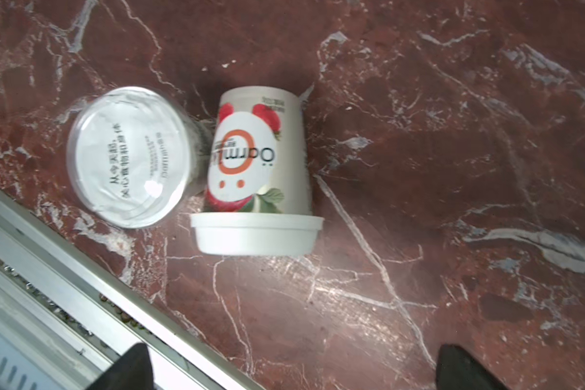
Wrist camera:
### Suppose a camera move to centre the yogurt jar near (x=136, y=145) is too large. Which side of centre will the yogurt jar near (x=136, y=145) end up on, left or right? Answer in JSON.
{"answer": "right"}

### Is there more horizontal room between the yogurt jar near (x=136, y=145) and the right edge of the photo than between it and the left edge? Answer in JSON.
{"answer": "yes"}

